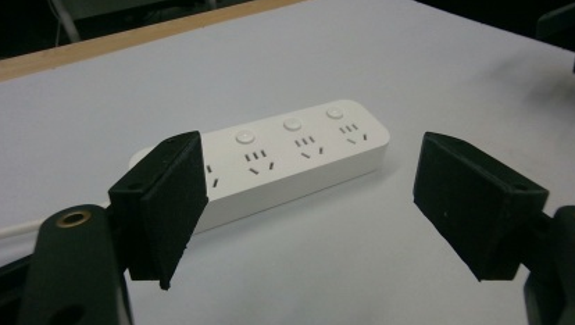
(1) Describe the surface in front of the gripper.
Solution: It is a smooth, pale grey-white surface with a light wood-coloured strip beyond its far edge.
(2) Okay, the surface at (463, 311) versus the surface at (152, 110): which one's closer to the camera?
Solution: the surface at (463, 311)
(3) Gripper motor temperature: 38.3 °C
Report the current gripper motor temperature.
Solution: 38.3 °C
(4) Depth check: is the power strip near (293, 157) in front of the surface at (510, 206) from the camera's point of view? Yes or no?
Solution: no
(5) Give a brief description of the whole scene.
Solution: A white power strip with rows of sockets and round buttons lies on a pale, plain surface. Two dark gripper fingers frame it on the left and right, and a white cord is visible at the left. The background at the top is dark, with a light wood-coloured strip at the upper left.
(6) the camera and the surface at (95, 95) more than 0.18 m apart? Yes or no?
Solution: yes
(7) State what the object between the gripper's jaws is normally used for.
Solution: Plugging in several electrical devices
